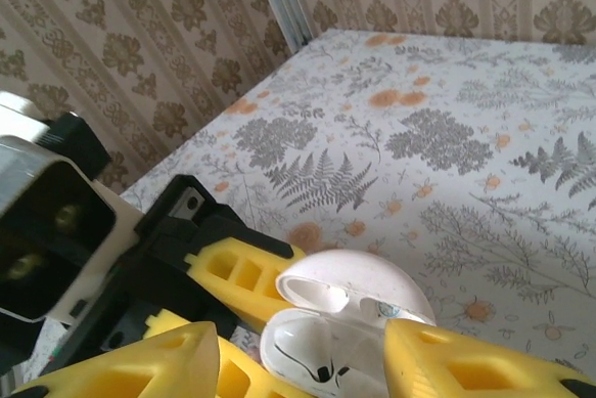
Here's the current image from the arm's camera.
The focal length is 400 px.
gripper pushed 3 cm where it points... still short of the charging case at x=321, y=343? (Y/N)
N
